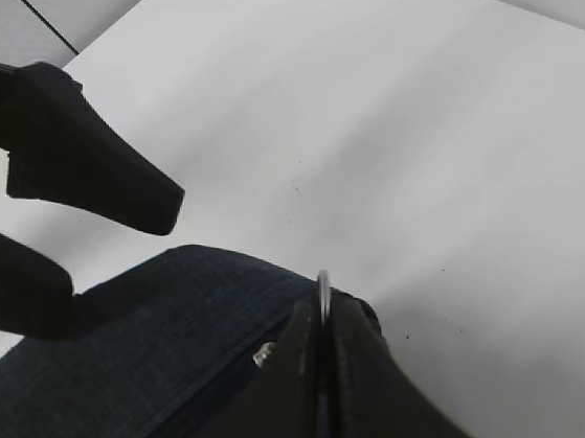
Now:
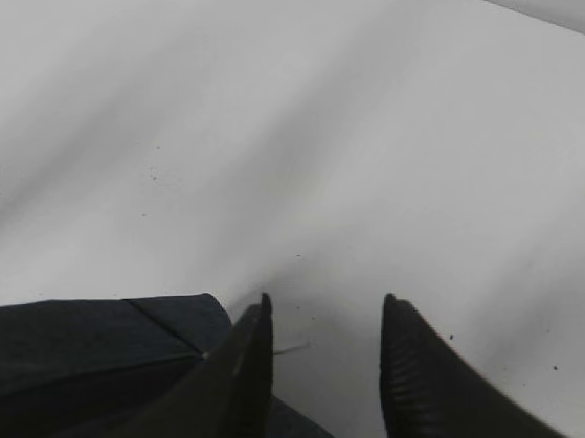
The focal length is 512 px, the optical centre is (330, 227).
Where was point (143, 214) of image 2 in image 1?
[282, 223]
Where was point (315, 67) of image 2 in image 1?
[453, 101]
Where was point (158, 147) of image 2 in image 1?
[297, 164]
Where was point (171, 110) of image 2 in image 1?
[309, 132]
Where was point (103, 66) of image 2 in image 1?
[244, 89]
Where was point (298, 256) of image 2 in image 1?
[437, 273]
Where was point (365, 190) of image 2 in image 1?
[506, 217]
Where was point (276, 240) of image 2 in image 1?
[415, 257]
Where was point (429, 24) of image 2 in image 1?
[571, 69]
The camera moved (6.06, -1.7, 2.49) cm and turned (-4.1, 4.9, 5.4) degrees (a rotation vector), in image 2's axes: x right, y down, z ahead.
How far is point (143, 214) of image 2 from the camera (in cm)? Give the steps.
In image 1: (282, 223)
Lens distortion: small
Corrected for the turn = (282, 223) rotated by (4.1, -4.9, -5.4) degrees = (235, 193)
Disparity in x = 235 − 143 = 92 px
Pixels from centre = 235 − 330 = -95 px
Depth = (focal length × move right − pixels from centre × move ahead) / disparity = (512 × 6.06 − (-95) × 2.49) / 92 = (3102.72 − (-236.55)) / 92 = 3339.27 / 92 = 36.3 cm
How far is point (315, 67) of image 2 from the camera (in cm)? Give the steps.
In image 1: (453, 101)
Lens distortion: small
Corrected for the turn = (453, 101) rotated by (4.1, -4.9, -5.4) degrees = (396, 55)
Disparity in x = 396 − 315 = 81 px
Pixels from centre = 396 − 330 = 66 px
Depth = (focal length × move right − pixels from centre × move ahead) / disparity = (512 × 6.06 − 66 × 2.49) / 81 = (3102.72 − 164.34) / 81 = 2938.38 / 81 = 36.3 cm
